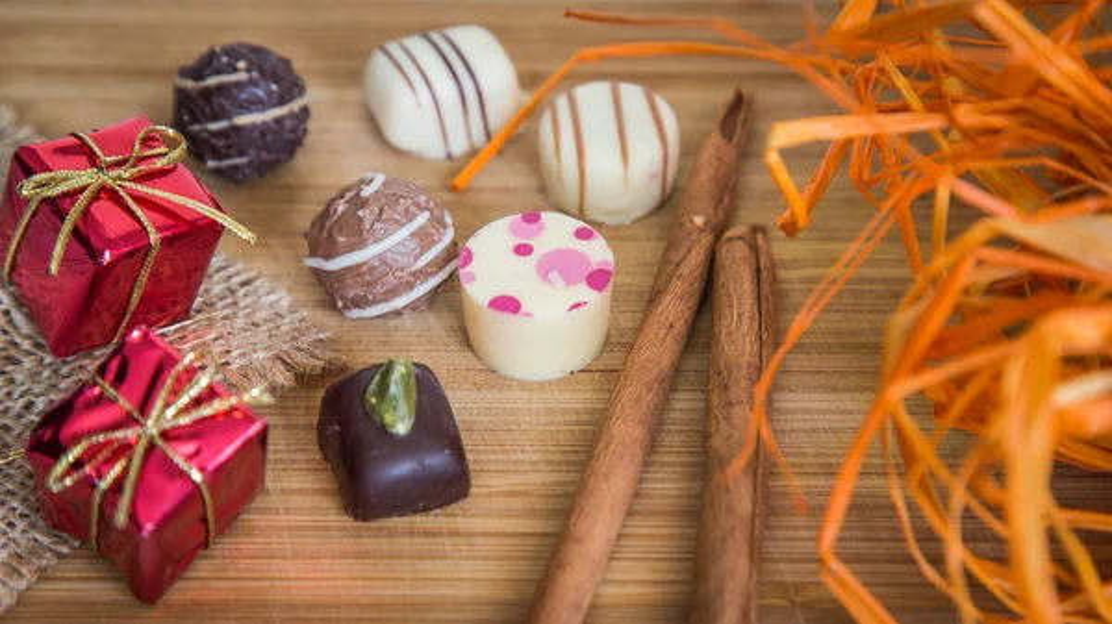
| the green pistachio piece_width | 0.9 cm |
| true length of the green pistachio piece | 1.3 cm |
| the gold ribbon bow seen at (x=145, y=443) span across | 3.9 cm |
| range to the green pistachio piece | 31.8 cm |
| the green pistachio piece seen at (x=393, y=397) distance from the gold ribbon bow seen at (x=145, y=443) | 4.4 cm |
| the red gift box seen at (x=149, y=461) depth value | 30.3 cm |
